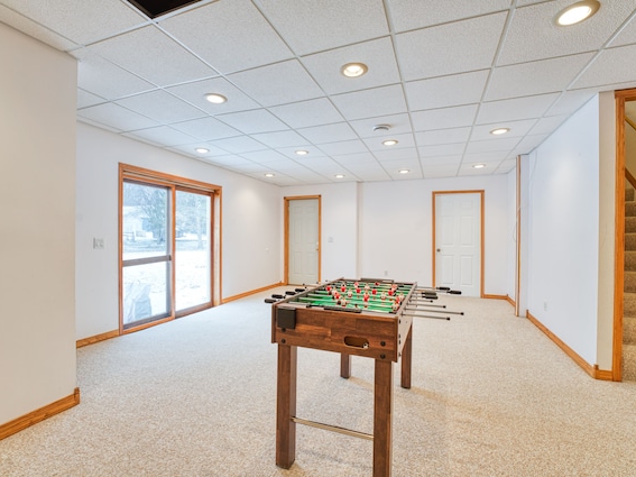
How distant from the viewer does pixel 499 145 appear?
4073 millimetres

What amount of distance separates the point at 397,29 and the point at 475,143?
2.69 metres

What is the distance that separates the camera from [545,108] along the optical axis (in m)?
2.90

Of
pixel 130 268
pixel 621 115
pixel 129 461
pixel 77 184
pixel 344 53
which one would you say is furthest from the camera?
pixel 130 268

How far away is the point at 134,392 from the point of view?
2.44 m

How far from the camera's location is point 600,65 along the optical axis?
2.16m

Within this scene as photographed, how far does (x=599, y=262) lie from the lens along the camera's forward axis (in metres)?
2.62

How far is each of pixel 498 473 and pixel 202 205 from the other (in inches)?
196

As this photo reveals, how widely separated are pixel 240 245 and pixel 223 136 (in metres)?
2.65

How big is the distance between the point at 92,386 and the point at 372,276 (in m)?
5.25

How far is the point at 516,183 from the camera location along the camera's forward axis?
4.79m

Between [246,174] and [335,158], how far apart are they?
6.77ft

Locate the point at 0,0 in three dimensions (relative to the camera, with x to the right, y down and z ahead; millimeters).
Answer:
(-1707, -1280, 1633)

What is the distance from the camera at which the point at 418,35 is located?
6.02 feet

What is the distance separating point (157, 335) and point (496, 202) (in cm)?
623

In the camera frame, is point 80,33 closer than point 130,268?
Yes

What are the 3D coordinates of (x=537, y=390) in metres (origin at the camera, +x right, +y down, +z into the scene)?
(1.81, 1.25, 2.49)

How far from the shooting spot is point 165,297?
14.8ft

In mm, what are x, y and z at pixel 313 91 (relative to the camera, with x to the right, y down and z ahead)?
(-37, -1238, 2550)

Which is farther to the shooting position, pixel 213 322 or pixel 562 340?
pixel 213 322

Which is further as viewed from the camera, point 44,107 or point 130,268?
point 130,268

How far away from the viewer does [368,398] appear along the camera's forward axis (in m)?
2.37

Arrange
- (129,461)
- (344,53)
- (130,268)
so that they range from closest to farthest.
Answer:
(129,461) < (344,53) < (130,268)
